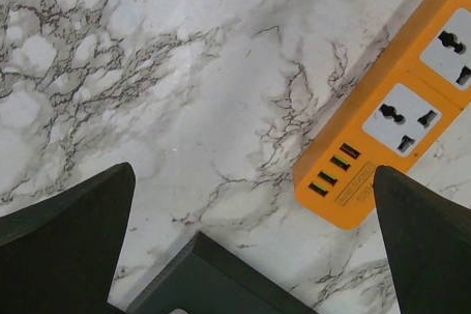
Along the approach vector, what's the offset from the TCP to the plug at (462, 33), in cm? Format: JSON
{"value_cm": 9.1}

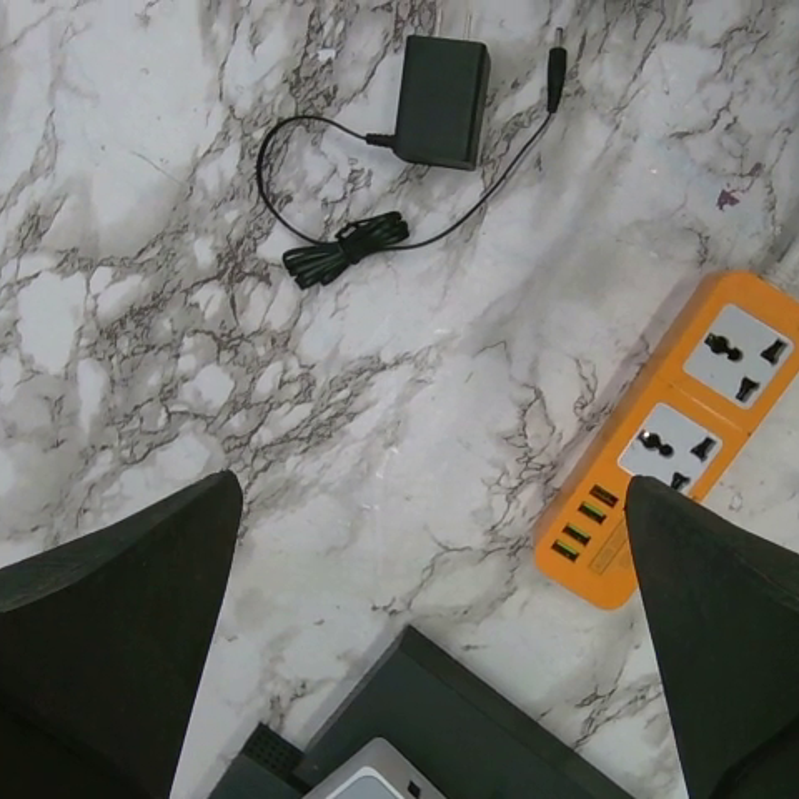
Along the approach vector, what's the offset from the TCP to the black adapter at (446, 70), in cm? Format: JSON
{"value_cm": 20.4}

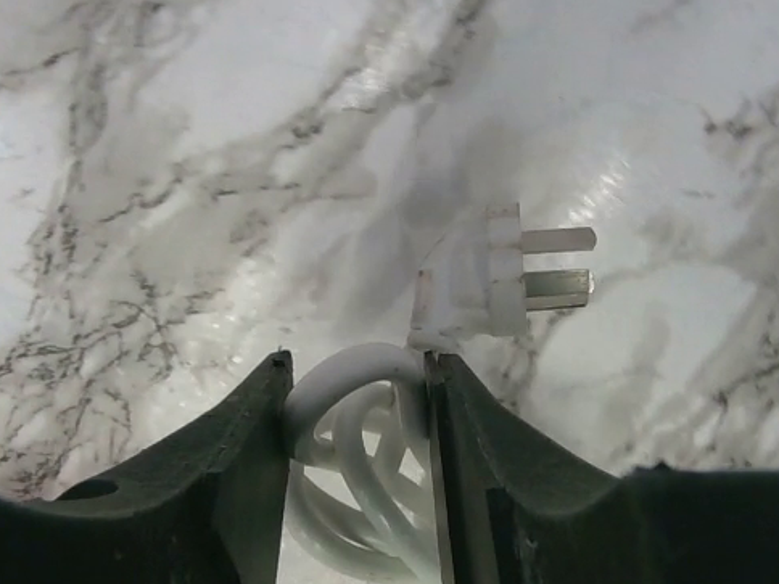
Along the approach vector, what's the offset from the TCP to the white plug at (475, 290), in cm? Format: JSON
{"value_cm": 2.1}

